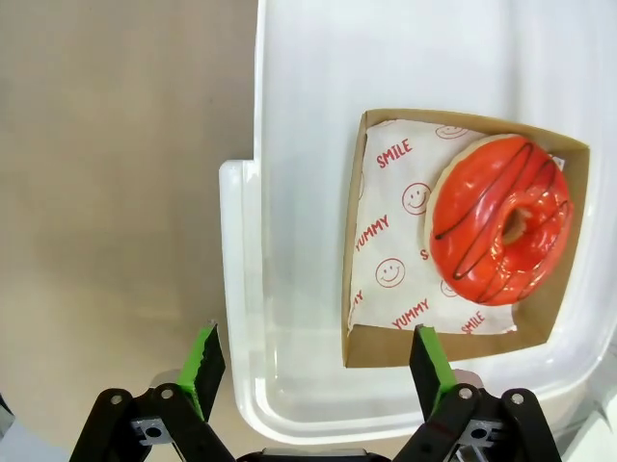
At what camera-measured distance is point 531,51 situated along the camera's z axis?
0.530ft

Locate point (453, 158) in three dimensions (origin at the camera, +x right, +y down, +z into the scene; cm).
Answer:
(7.5, -4.2, 16.8)

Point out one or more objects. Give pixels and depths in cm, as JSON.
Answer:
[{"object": "red donut", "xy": [498, 219], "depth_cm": 15.5}, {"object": "white paper liner", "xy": [396, 260], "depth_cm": 19.3}]

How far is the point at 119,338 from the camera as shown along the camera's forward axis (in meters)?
0.204

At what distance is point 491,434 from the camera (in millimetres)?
83

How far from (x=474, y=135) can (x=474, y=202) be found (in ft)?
0.135

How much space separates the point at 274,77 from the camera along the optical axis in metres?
0.155

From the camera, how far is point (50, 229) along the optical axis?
17.8 cm

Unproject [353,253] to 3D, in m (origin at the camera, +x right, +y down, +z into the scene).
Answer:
(0.023, 0.008, 0.178)

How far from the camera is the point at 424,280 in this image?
0.654ft

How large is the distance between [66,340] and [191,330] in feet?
0.341

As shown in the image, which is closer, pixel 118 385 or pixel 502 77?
pixel 502 77

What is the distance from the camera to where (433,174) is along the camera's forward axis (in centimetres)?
18.0

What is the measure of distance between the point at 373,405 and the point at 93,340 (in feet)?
0.654

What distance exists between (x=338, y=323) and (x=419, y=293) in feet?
0.171

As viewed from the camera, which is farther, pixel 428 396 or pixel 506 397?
pixel 428 396

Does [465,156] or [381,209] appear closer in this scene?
[465,156]

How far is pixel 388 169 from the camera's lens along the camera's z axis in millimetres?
177
